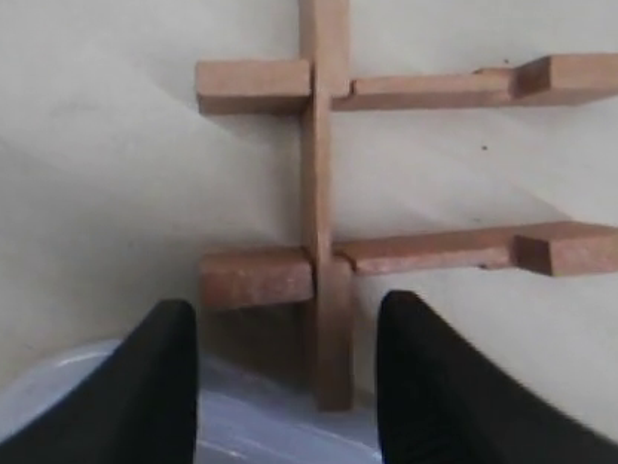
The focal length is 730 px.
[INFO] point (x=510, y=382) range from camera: 0.090 m
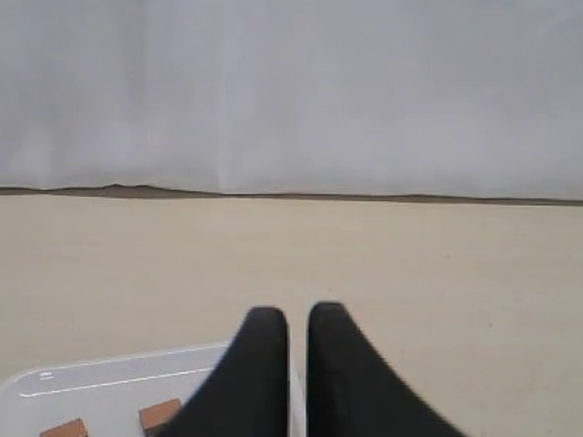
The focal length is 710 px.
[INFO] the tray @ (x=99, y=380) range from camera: 0.470 m
